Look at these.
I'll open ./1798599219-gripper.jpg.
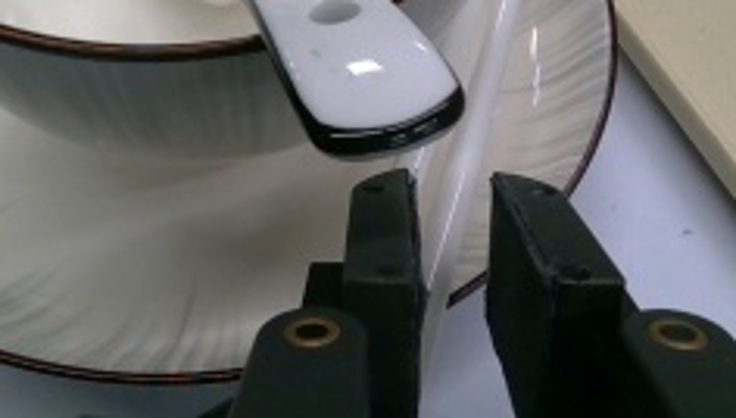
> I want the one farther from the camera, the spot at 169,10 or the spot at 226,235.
spot at 169,10
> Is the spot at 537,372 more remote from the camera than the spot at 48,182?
No.
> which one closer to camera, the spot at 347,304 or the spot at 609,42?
spot at 347,304
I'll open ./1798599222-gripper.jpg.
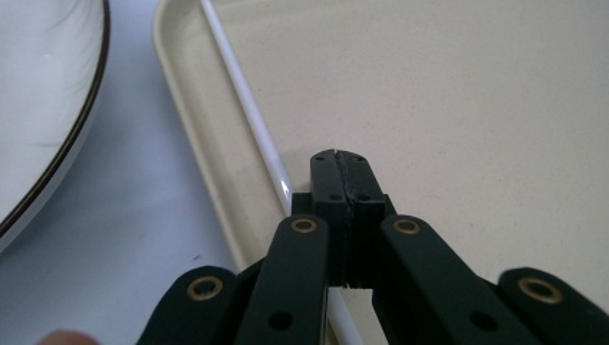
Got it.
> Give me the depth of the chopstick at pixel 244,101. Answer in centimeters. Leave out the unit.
11.8
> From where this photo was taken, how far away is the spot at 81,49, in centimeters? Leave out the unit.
10.2
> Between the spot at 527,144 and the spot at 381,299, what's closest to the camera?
spot at 381,299
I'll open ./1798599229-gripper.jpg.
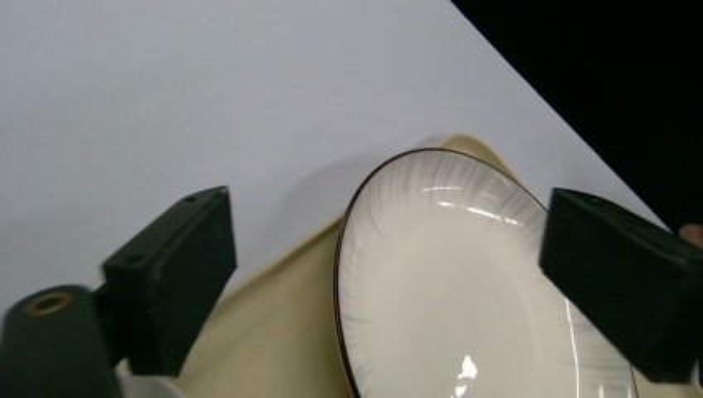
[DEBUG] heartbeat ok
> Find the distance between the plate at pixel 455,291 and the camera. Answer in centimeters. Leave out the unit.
20.7
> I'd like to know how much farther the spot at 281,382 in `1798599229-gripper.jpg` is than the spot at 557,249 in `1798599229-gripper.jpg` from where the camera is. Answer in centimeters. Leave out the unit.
4.6
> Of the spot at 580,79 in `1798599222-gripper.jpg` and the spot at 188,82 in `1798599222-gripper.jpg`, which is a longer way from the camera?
spot at 580,79 in `1798599222-gripper.jpg`
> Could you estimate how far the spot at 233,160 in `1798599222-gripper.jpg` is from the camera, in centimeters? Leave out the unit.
11.0
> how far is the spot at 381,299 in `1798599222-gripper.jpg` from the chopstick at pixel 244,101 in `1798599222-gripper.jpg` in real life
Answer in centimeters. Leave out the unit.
8.3
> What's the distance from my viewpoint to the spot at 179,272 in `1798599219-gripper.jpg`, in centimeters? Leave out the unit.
14.2
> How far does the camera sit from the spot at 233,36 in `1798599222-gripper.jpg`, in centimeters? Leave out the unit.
12.8
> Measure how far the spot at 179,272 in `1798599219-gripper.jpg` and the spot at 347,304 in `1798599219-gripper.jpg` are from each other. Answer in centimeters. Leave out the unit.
7.5
